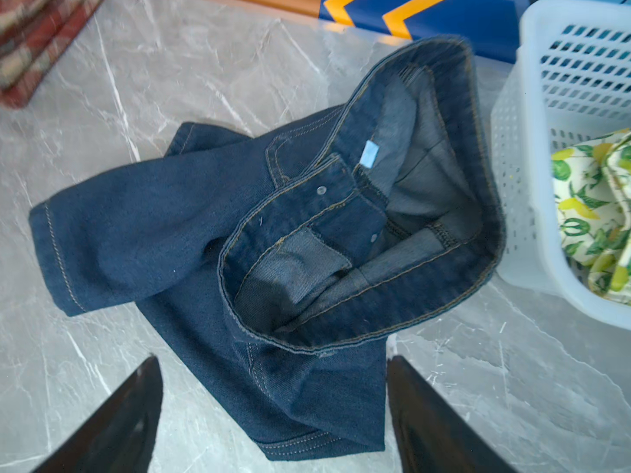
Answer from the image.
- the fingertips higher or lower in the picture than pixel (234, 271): lower
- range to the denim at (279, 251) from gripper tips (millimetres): 159
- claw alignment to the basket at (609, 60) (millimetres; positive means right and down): (330, -77)
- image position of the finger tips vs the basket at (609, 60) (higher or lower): lower
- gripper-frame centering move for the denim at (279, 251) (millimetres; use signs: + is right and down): (7, 60)
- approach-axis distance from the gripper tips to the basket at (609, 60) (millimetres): 248
